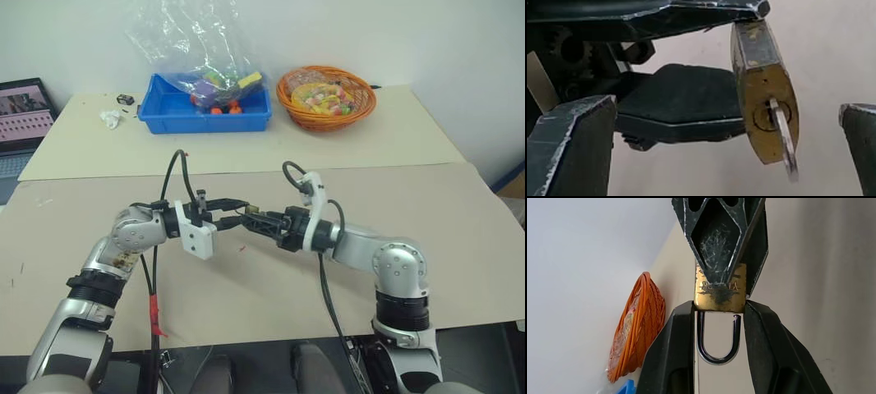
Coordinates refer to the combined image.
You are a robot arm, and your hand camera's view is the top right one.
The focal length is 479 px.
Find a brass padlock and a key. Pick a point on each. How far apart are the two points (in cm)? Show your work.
Brass padlock: pixel (761, 96), depth: about 9.4 cm
Key: pixel (786, 144), depth: about 9.0 cm
Gap in the image plane: about 1.0 cm
Depth gap = 9.4 - 9.0 = 0.4 cm
Distance = sqrt(gap in the image plane^2 + depth gap^2) = sqrt(1.0^2 + 0.4^2) = 1.1 cm
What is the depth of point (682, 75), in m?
0.148
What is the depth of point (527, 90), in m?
0.134
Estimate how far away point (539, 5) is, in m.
0.135
